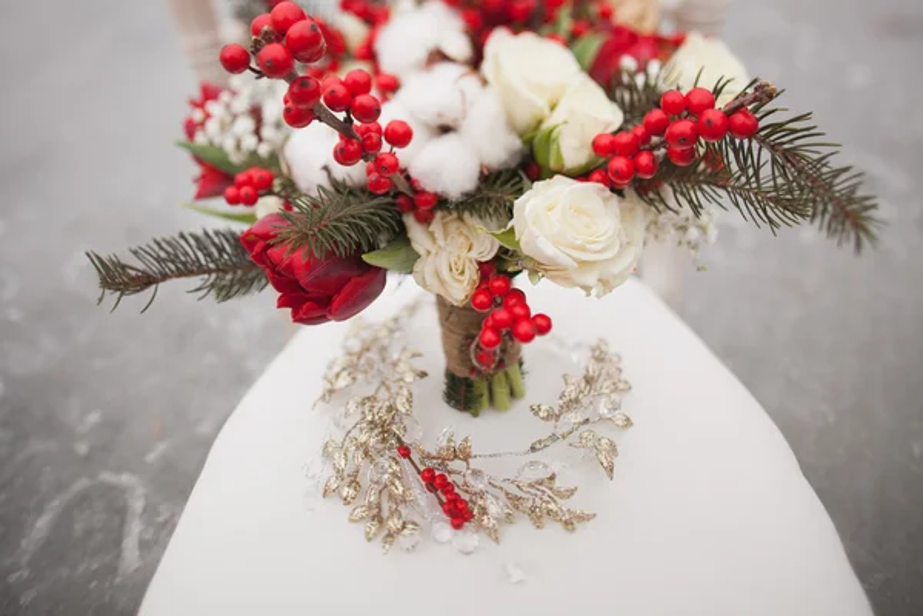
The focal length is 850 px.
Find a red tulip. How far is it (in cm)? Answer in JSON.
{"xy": [313, 276], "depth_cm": 40.6}
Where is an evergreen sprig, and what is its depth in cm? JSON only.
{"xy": [182, 264], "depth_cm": 45.2}
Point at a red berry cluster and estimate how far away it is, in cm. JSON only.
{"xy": [669, 133], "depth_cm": 38.6}
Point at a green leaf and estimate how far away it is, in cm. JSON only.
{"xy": [223, 214], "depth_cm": 49.0}
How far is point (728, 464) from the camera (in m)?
0.493
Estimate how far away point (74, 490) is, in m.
0.665
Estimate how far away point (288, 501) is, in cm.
48.9
